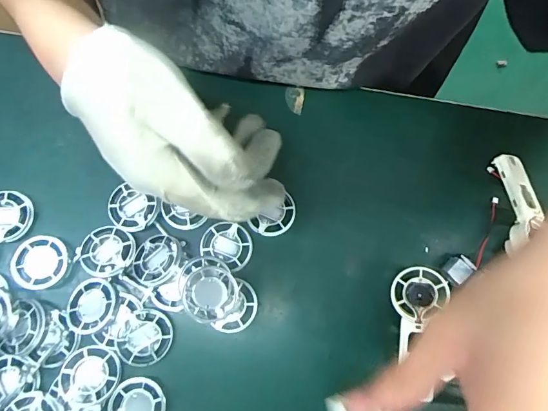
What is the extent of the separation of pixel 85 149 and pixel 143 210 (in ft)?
0.261

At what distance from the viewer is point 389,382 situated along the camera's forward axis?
0.581 ft

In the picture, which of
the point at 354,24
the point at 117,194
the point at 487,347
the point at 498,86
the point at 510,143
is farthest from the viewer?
the point at 498,86

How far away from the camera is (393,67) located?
327 mm

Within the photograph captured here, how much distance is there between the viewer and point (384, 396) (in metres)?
0.174

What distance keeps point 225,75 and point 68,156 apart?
0.146 metres

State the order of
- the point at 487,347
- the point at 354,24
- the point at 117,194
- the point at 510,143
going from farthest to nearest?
the point at 510,143, the point at 117,194, the point at 354,24, the point at 487,347

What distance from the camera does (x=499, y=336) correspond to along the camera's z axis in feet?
0.503

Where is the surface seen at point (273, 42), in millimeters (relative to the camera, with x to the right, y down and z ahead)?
(0, -112, 274)

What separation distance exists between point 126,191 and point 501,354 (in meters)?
0.264

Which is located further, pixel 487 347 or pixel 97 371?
pixel 97 371

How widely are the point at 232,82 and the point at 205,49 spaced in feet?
0.119

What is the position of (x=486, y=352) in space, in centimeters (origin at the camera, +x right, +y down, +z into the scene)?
(8.2, 5.7, 15.3)

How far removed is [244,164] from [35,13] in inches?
6.37

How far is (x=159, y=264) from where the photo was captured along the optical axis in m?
0.290

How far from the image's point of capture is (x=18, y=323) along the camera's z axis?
280 mm

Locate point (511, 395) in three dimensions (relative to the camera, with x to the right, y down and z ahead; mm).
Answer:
(85, 68, 142)

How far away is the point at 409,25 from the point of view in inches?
10.27

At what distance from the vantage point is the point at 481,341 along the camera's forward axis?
0.511 ft

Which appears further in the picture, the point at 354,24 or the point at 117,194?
the point at 117,194

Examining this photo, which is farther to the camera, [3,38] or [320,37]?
[3,38]

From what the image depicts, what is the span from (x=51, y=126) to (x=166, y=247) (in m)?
0.149

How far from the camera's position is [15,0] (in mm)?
245
